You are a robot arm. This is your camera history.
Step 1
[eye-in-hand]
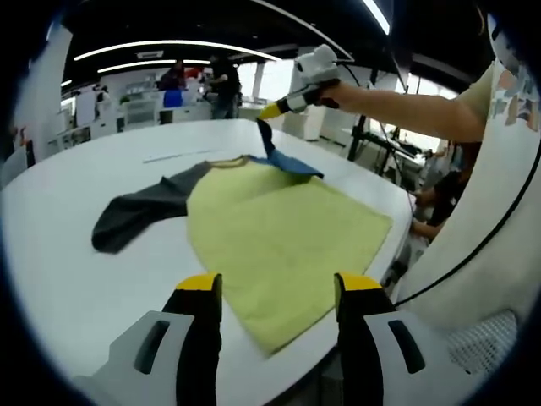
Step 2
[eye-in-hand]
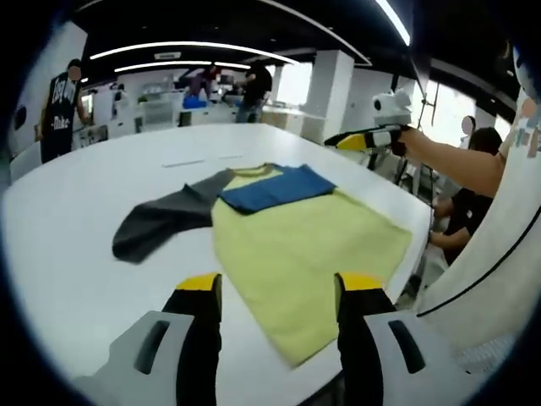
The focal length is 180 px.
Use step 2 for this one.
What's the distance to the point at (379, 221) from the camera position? 370 millimeters
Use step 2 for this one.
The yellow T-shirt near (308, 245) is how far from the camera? 279 millimeters
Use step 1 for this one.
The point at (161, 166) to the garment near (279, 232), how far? 367 millimeters
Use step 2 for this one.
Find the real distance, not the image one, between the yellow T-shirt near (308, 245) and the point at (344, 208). 161 millimeters
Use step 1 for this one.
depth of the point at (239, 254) 229 millimeters
